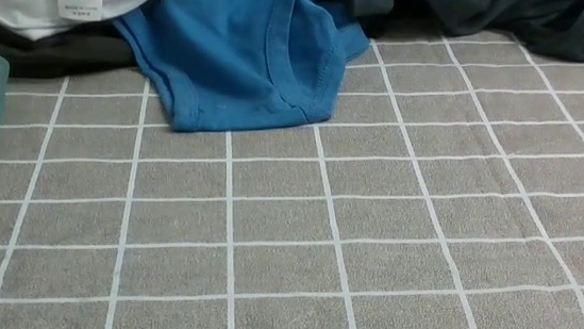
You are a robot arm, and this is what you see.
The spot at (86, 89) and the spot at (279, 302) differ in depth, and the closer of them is the spot at (279, 302).
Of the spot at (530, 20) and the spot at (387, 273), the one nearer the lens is the spot at (387, 273).
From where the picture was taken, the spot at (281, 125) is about 53 centimetres away.
